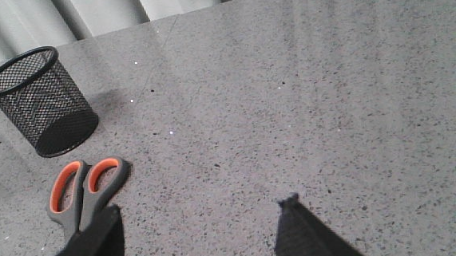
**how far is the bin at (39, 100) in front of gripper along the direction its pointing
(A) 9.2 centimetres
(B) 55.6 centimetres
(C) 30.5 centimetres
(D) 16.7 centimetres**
C

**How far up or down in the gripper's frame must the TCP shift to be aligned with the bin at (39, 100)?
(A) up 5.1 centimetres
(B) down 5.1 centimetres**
B

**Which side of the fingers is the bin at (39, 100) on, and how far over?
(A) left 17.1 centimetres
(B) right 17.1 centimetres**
A

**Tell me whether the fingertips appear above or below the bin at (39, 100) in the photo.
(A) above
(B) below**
B

